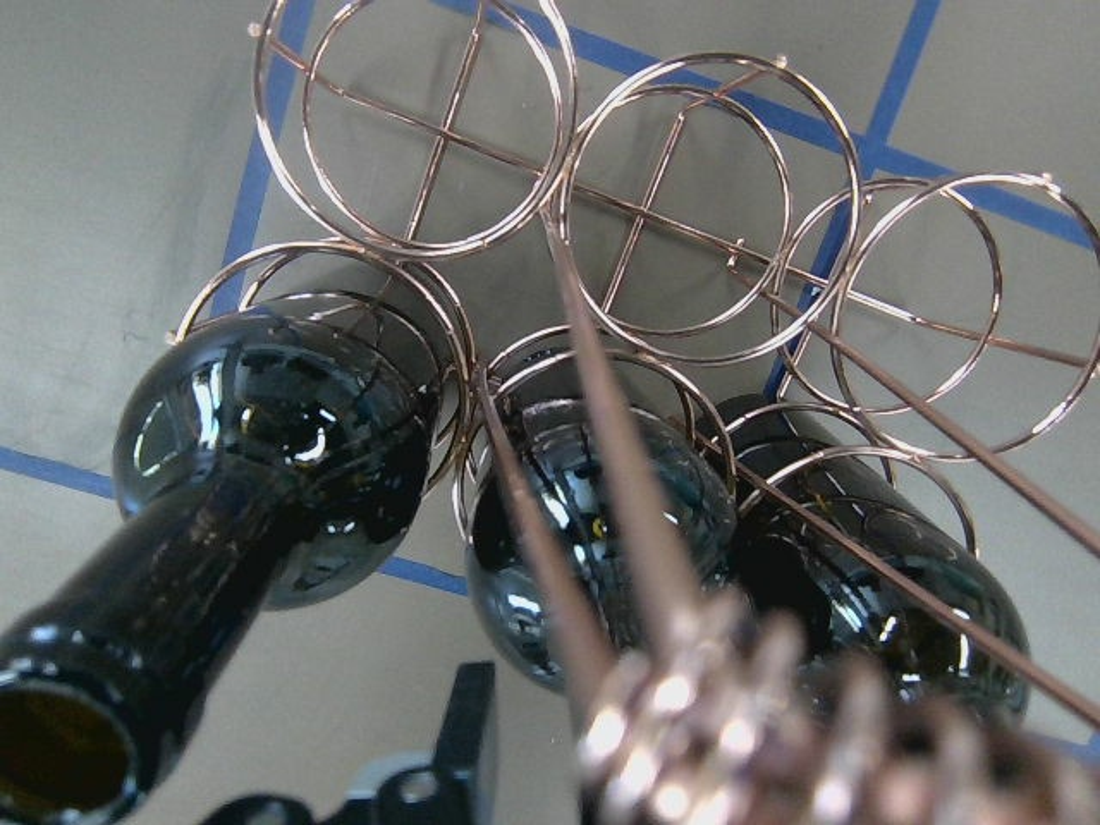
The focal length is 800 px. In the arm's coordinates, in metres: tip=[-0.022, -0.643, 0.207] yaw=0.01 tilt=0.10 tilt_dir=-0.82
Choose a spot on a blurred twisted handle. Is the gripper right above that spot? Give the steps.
Blurred twisted handle: at (722, 722)
Where the gripper would land: (550, 458)
Gap right in the image ≈ 0.012 m
Gap up in the image ≈ 0.016 m (measured parallel to the ground, though from here the point appears below the landing spot)
Image right, in the arm's axes = (cos(yaw), sin(yaw)) = (cos(0.01), sin(0.01)) = (1.000, 0.010)
Image up, in the arm's axes = (-sin(yaw), cos(yaw)) = (-0.010, 1.000)
Move = gap right * image right + gap up * image up = 0.012 * (1.000, 0.010) + 0.016 * (-0.010, 1.000) = (0.012, 0.016) m
Goal = tip + move = (-0.022, -0.643) + (0.012, 0.016) = (-0.010, -0.627) m
Distance to move = sqrt(0.012^2 + 0.016^2) = 0.02000 m
Lined up (within 0.02 m)? 0.02000 >= 0.02, so no
